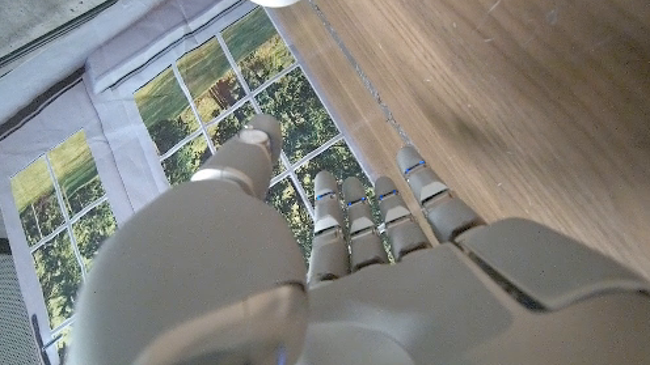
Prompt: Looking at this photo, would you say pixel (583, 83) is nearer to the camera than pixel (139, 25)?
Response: yes

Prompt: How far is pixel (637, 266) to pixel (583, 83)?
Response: 79mm

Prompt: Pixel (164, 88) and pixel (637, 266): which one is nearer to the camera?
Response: pixel (637, 266)

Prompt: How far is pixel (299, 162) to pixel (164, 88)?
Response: 403mm

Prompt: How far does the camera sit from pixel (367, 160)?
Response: 574mm

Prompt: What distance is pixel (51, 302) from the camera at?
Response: 671mm

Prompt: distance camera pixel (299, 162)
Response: 624mm

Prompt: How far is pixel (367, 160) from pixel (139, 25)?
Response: 714mm

